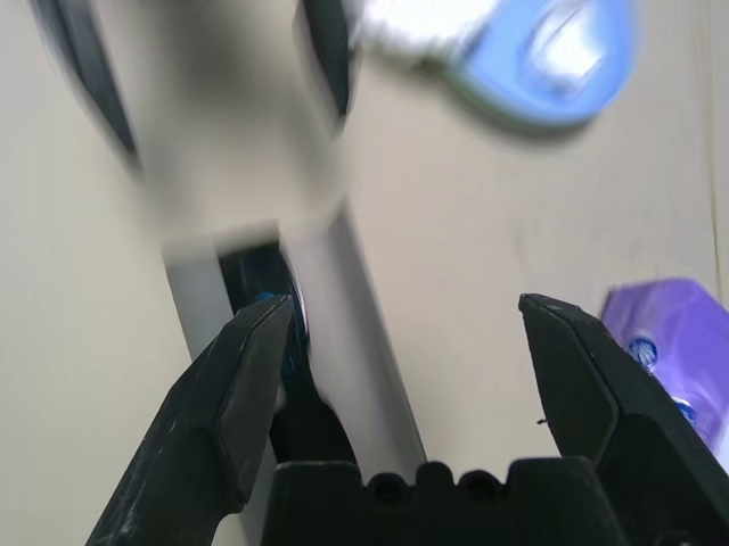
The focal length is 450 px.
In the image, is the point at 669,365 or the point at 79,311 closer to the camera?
the point at 79,311

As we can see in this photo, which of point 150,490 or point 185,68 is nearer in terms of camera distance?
point 150,490

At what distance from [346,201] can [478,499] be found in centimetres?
21.9

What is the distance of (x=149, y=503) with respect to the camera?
0.209ft

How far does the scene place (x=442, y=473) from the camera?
2.46 inches

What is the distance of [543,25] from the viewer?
0.31 metres

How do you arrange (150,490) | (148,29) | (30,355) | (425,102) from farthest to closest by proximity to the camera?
(425,102)
(148,29)
(30,355)
(150,490)

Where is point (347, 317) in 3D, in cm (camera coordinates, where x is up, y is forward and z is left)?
(-2.5, 25.3, 0.7)

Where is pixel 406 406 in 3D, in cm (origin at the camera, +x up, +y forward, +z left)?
(-7.7, 25.7, -2.7)

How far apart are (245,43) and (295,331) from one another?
17.2 cm

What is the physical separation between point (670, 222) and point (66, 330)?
449 millimetres

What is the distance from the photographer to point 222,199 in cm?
23.8

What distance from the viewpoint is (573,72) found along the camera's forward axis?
317 millimetres

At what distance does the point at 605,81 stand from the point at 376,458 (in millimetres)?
321

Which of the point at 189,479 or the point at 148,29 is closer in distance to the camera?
the point at 189,479

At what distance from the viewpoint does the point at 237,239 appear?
23.8cm

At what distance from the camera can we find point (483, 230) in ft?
1.00

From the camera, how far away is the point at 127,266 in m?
0.21

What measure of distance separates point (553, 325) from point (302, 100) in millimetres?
216

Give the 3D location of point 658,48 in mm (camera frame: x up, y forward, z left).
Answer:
(218, 430, -290)

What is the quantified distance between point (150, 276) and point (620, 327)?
0.970 feet

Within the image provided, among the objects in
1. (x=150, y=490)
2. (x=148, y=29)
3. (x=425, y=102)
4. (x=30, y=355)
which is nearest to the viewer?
(x=150, y=490)

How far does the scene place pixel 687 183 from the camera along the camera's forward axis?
0.41 meters
